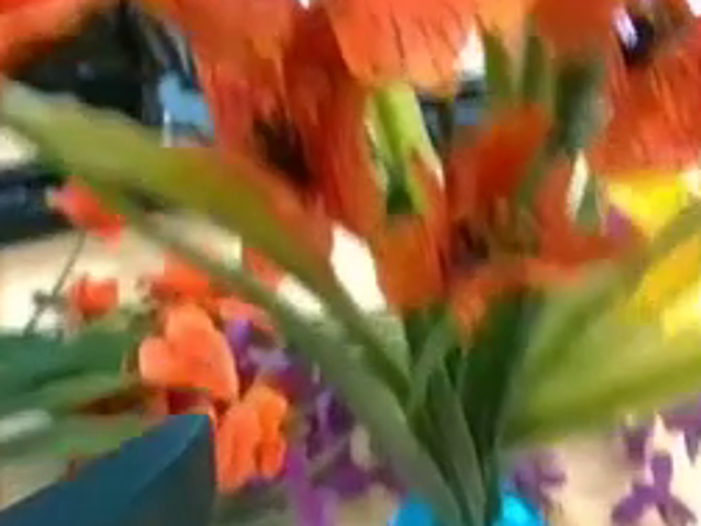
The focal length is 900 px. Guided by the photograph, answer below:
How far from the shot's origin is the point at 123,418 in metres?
0.379

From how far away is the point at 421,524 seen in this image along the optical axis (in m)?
0.215

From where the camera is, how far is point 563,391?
151 millimetres

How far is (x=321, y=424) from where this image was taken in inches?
15.09

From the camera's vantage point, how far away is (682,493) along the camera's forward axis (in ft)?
1.185

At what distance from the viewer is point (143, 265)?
53.5 cm

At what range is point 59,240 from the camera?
567mm

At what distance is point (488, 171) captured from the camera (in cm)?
12.4

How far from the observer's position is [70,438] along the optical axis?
15.15 inches
